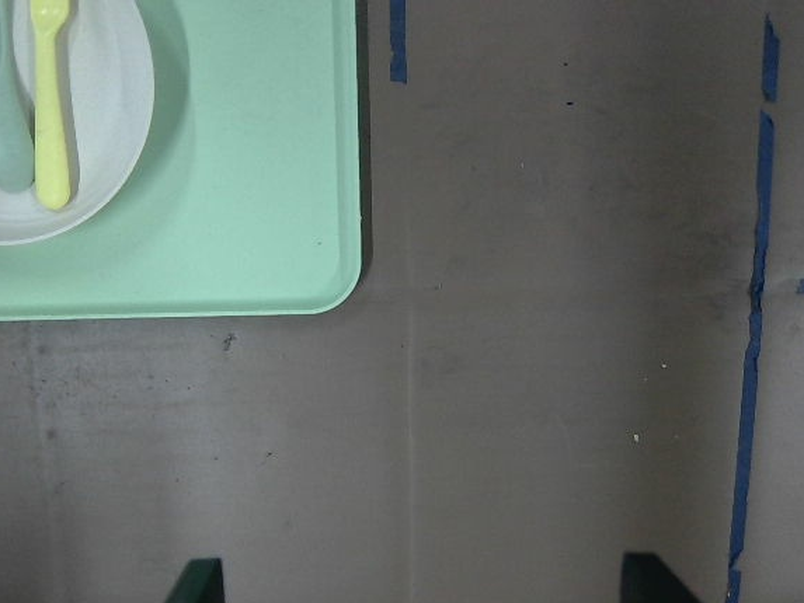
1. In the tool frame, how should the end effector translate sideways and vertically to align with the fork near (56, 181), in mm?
Left by 208mm, up by 129mm
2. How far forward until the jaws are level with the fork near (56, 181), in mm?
255mm
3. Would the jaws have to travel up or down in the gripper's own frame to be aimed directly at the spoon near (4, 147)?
Up
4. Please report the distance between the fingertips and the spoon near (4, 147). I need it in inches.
15.2in
